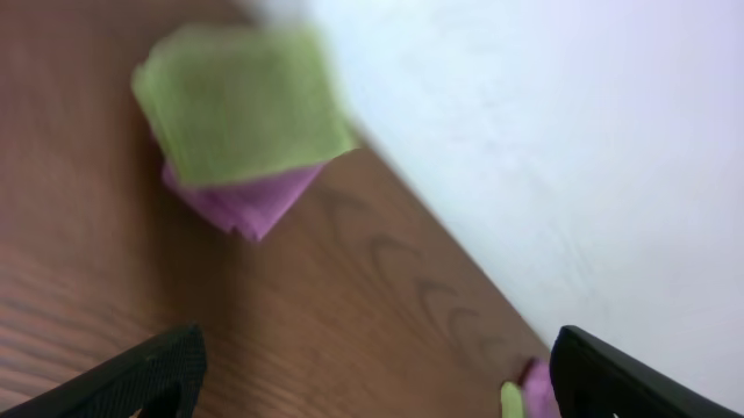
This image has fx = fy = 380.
Measured from the fingertips, the purple cloth at pixel (244, 207) is 9 inches away.
